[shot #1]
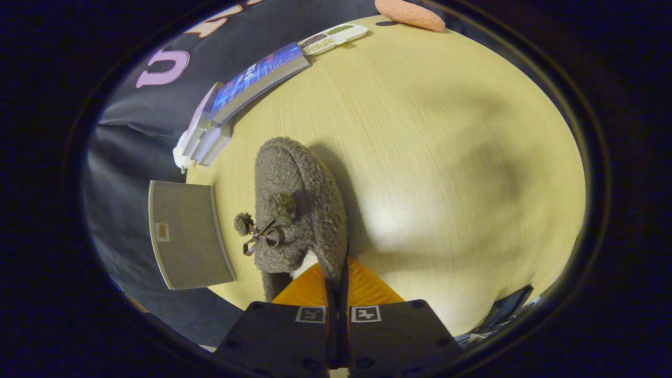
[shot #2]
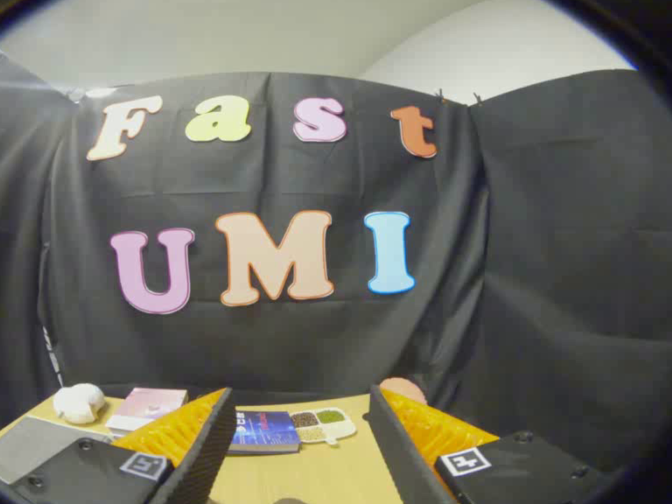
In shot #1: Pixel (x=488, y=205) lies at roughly 114 mm from the camera.
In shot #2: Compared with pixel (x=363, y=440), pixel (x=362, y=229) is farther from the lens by 448 mm.
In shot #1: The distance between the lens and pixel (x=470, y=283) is 110 mm.
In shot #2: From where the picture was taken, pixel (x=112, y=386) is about 698 mm away.
